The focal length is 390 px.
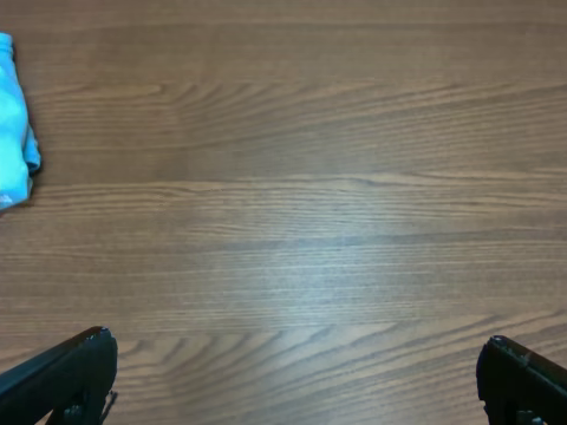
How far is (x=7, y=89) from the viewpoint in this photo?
1.343 feet

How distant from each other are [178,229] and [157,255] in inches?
1.31

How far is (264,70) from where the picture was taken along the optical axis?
1.525 feet

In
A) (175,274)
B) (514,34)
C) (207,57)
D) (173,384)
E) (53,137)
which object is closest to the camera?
(173,384)

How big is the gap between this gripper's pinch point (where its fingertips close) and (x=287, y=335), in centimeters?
29.2

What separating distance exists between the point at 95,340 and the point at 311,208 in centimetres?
33.6

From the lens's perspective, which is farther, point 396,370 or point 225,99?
point 225,99

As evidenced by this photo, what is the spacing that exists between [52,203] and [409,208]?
378mm

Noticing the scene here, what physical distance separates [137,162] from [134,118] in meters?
0.054

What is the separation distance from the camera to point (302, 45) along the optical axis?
18.86 inches

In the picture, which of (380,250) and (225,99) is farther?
(225,99)

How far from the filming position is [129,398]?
35.2cm

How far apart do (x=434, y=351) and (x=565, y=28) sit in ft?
1.574

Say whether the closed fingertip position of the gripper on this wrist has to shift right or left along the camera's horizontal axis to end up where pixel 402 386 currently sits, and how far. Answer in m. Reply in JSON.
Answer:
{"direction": "right", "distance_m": 0.112}

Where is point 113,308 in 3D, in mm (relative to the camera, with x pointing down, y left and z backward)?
(93, 163, -375)

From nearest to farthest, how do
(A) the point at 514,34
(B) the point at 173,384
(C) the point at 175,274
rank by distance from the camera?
(B) the point at 173,384 → (C) the point at 175,274 → (A) the point at 514,34

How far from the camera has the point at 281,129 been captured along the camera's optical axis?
442 millimetres

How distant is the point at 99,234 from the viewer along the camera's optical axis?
39.6 centimetres

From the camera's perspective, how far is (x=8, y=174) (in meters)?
0.367

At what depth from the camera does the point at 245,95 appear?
0.453m

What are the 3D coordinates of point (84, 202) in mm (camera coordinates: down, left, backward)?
(-10, 206, -406)

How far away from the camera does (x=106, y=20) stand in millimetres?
476

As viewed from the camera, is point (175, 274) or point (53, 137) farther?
point (53, 137)

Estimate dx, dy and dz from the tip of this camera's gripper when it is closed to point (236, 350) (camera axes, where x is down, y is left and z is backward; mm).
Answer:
(98, 48, -274)

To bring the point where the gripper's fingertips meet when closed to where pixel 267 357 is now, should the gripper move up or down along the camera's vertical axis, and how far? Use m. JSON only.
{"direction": "down", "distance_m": 0.105}

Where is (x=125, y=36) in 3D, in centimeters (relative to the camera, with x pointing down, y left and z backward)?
(-21.4, 19.0, -47.0)

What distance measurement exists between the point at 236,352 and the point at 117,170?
0.749ft
